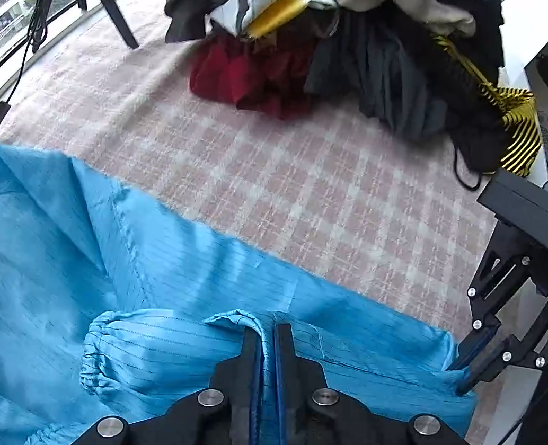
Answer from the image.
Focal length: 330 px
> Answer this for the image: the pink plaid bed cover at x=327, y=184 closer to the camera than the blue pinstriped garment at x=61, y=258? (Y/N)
N
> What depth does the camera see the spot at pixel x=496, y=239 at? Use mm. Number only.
167
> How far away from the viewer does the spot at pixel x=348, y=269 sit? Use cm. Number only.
26.5
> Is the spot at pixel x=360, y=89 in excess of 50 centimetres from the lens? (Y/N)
N
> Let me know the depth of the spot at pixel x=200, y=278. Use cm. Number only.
21.2
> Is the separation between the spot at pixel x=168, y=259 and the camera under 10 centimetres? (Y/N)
N
